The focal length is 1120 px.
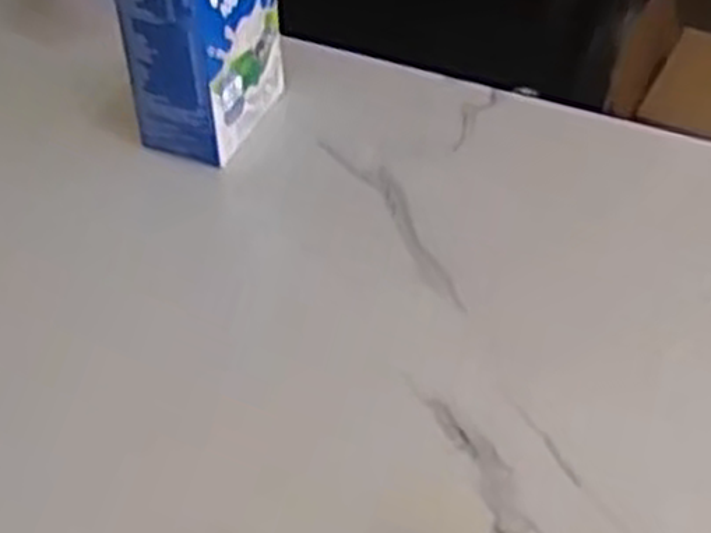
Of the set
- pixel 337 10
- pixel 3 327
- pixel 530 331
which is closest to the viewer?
pixel 530 331

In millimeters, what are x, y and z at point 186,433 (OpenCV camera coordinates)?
(-111, 110, 742)

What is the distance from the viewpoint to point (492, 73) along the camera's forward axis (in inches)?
58.20

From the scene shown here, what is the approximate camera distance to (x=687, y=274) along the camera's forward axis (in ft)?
2.03

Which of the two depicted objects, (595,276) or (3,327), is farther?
(3,327)

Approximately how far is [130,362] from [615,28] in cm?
130.0

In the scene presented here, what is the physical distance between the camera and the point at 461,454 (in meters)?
0.54

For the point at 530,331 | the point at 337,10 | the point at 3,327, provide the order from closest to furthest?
the point at 530,331 → the point at 3,327 → the point at 337,10

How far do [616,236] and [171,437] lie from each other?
31.7 cm

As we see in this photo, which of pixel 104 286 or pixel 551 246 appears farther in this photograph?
pixel 104 286

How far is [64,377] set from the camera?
712 millimetres

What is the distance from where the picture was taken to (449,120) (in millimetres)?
715

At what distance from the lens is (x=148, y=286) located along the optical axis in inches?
28.42

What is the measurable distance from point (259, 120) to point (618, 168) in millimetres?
226

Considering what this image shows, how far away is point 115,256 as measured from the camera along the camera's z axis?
71.4cm

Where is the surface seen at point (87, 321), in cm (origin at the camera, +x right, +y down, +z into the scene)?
(-17.0, 3.5, 71.4)

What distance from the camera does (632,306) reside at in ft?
1.99

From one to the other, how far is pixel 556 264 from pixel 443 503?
0.16 metres

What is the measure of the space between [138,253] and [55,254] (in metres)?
0.05

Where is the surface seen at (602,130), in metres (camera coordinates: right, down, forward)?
(0.152, -0.084, 0.686)

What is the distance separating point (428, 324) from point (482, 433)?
0.07 m

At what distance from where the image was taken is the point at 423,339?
58.7 cm

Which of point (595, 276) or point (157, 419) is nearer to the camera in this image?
point (595, 276)
